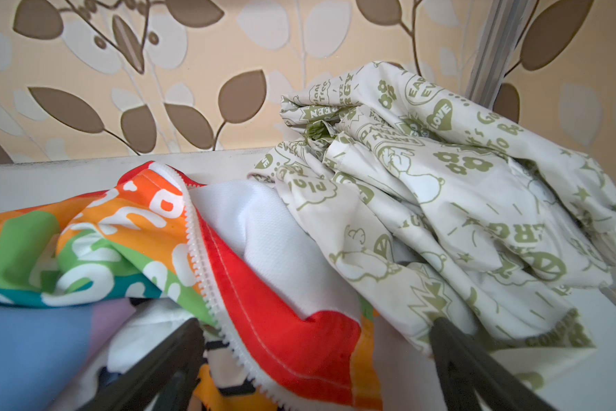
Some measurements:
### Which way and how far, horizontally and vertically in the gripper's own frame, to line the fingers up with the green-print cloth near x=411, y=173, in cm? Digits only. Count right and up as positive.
6.6, 3.2

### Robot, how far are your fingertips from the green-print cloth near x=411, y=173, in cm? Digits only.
11.0

